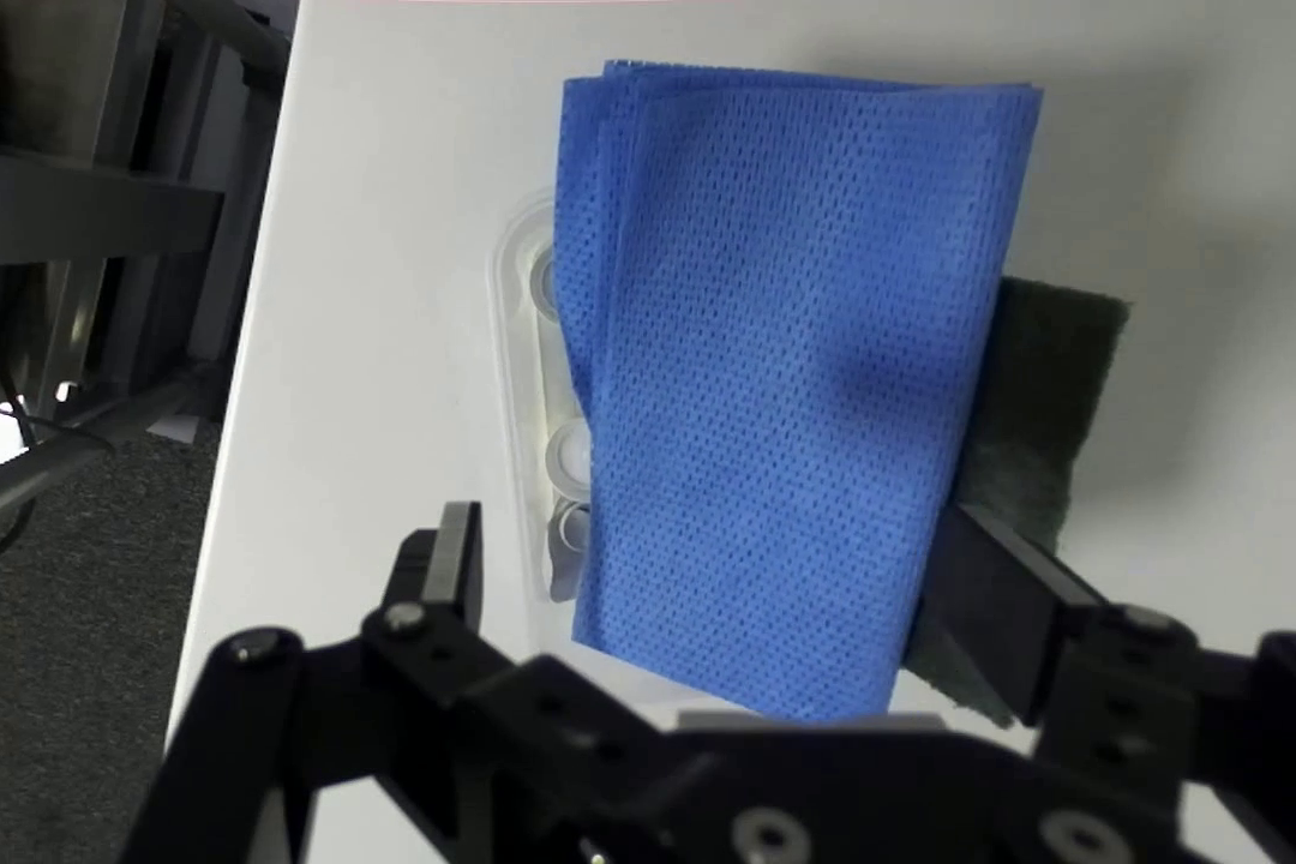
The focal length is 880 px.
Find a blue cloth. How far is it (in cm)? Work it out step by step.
Position in the image: (789, 202)
Edges: (573, 383), (968, 406)
Apparent span = sqrt((968 - 573)**2 + (406 - 383)**2) = 396 px
Physical span ~ 12.0 cm
Depth = focal length * physical span / apparent span = 880 * 12.0 / 396 = 26.7 cm
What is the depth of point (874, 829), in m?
0.077
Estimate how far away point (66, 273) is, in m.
0.832
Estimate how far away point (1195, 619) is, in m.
0.367
